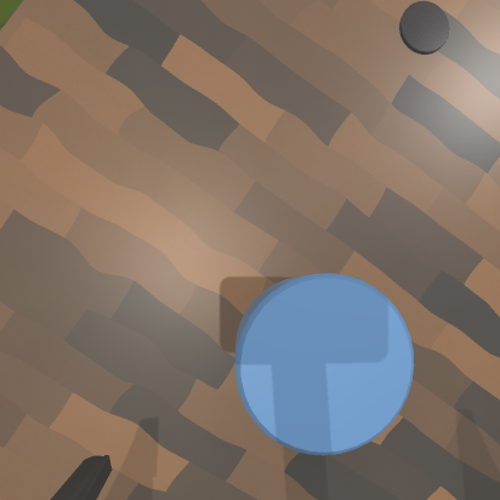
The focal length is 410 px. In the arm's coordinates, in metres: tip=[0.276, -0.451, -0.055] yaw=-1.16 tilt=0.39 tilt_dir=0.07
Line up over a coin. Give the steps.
Coin: at (424, 27)
Going straight down, the gripper lands at: (314, 448)
Gap right in the picture ≈ 0.048 m
Gap up in the picture ≈ 0.140 m
Picture right, in the arm's axes = (cos(yaw), sin(yaw)) = (cos(-1.16), sin(-1.16)) = (0.399, -0.917)
Picture up, in the arm's axes = (-sin(yaw), cos(yaw)) = (0.917, 0.399)
Move = gap right · picture right + gap up · picture up = 0.048 · (0.399, -0.917) + 0.140 · (0.917, 0.399) = (0.148, 0.012) m
Target = tip + move = (0.276, -0.451) + (0.148, 0.012) = (0.424, -0.439) m
Length of the move = √(0.148² + 0.012²) = 0.148 m
Lined up before the move (within 0.02 m)? 0.148 ≥ 0.02, so no
